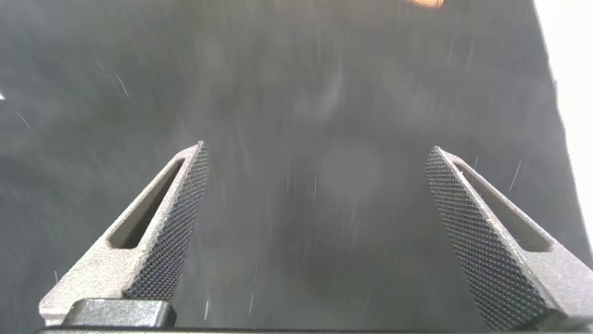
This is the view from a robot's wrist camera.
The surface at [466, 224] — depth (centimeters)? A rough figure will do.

roughly 10 cm

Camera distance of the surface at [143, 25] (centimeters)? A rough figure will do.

roughly 25 cm

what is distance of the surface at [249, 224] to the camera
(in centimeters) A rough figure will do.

roughly 20 cm

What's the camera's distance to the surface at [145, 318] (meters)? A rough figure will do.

roughly 0.06 m

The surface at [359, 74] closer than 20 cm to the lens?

no

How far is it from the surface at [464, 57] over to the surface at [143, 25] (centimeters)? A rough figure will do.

roughly 31 cm

